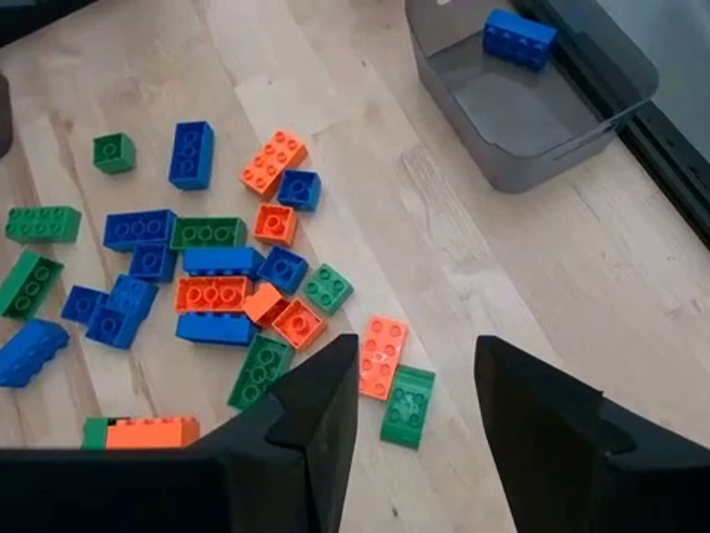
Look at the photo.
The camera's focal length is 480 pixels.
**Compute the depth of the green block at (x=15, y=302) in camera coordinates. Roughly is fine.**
Roughly 437 millimetres from the viewpoint.

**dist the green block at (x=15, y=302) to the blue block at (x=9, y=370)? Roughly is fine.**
Around 64 millimetres, point to point.

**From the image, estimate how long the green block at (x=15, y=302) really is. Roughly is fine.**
Maybe 61 millimetres.

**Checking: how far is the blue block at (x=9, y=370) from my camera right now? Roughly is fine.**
The camera is 414 millimetres from the blue block at (x=9, y=370).

